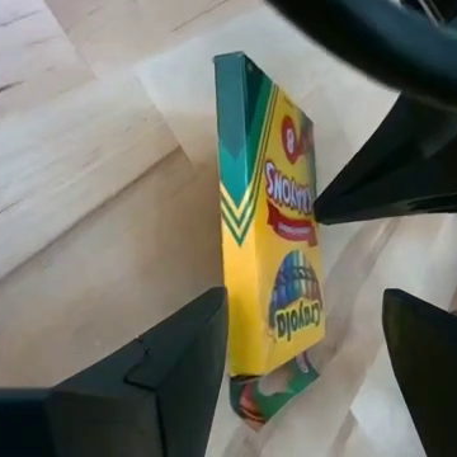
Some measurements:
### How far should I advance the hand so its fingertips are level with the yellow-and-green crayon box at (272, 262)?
about 2.1 centimetres

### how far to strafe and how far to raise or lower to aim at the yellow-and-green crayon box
0.9 centimetres left, then 0.3 centimetres up

